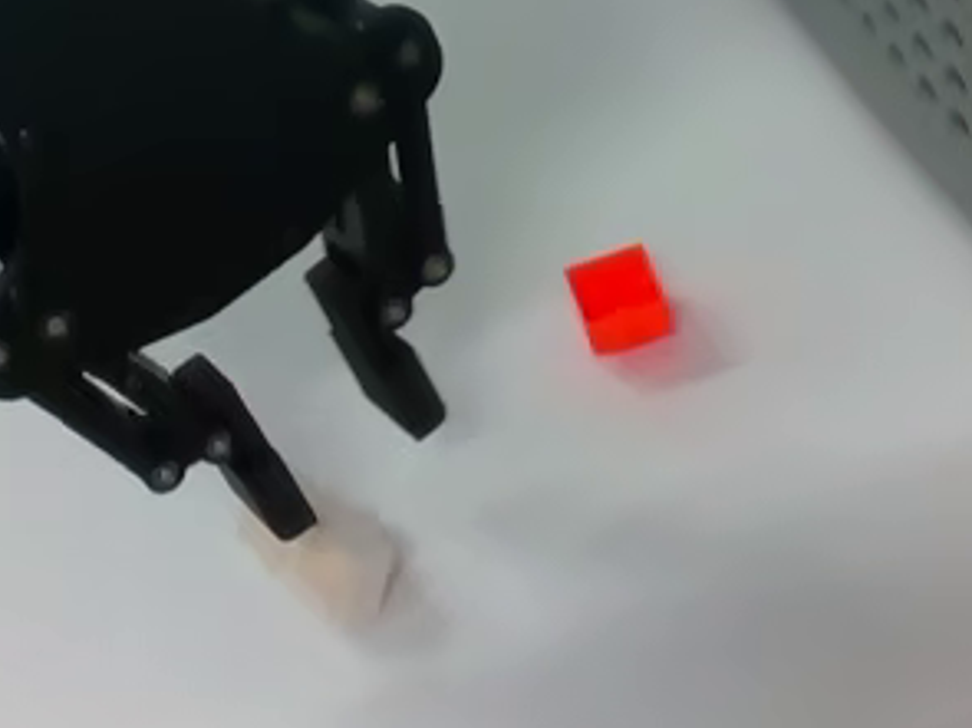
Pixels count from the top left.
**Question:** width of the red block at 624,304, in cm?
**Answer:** 1.6 centimetres.

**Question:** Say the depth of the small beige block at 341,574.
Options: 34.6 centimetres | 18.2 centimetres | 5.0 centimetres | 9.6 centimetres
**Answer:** 34.6 centimetres

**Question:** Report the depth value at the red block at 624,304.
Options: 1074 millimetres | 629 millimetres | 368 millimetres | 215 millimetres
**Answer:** 368 millimetres

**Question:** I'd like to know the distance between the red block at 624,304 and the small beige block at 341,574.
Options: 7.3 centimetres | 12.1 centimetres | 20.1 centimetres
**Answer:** 7.3 centimetres

